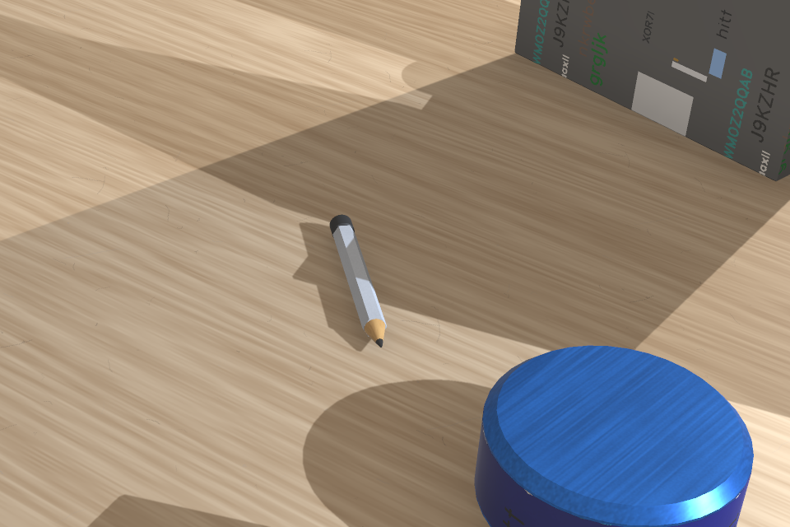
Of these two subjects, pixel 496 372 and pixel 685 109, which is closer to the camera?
pixel 496 372

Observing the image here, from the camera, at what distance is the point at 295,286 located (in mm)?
542

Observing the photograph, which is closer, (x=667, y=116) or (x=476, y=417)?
(x=476, y=417)

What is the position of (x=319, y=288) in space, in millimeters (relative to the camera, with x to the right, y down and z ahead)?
(-30, 10, 542)

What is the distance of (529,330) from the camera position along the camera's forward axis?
0.528m

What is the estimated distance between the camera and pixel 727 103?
64.3cm

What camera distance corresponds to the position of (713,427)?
0.431 meters

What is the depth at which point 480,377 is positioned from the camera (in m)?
0.501

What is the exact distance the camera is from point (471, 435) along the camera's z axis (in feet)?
1.556

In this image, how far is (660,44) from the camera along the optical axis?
0.661 meters

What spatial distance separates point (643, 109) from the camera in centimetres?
68.3

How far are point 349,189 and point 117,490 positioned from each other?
0.684 ft

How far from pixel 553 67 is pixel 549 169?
0.104m

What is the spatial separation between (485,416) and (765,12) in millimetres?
275

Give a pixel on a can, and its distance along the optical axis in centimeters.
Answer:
(610,445), 42.1 centimeters

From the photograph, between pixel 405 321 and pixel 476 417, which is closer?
pixel 476 417

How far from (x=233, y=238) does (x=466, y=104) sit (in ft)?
0.554

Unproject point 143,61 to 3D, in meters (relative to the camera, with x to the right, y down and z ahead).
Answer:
(-0.128, -0.103, 0.700)
